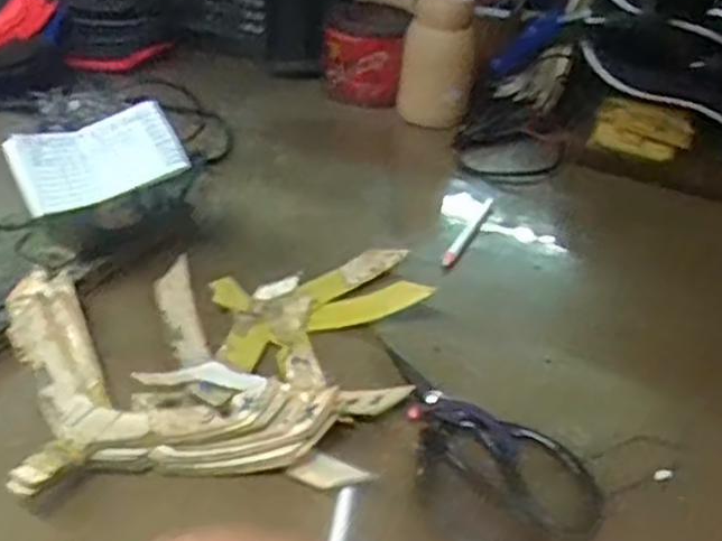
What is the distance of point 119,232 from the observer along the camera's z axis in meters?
0.61

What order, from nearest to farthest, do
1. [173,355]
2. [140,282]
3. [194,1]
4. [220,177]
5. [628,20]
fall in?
[173,355]
[140,282]
[220,177]
[628,20]
[194,1]

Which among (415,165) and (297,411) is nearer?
(297,411)

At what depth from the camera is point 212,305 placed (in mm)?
580

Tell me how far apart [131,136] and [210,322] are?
14.4 centimetres

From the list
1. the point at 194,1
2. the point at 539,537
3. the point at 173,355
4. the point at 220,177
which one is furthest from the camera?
the point at 194,1

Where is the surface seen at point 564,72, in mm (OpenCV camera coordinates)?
(225, -219, 892)

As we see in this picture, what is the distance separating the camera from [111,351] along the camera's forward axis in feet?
1.79

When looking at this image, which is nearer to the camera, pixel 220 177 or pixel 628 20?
pixel 220 177

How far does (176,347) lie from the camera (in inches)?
21.49

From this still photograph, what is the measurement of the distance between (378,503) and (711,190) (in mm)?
553

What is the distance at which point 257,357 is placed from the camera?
55.5 cm

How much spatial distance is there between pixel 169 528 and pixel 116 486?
0.04m

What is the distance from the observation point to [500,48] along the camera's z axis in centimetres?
89.6

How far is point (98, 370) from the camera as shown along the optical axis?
52.1 cm

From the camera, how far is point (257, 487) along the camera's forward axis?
459 mm

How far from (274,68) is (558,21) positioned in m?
0.33

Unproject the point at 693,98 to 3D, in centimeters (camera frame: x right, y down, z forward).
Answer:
(36.0, -18.7, 87.3)

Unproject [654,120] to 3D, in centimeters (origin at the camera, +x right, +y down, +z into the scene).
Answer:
(30.7, -15.7, 84.4)

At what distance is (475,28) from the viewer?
2.818 ft

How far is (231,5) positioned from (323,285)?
48.1cm

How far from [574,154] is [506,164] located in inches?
2.65

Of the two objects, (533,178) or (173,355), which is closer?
(173,355)
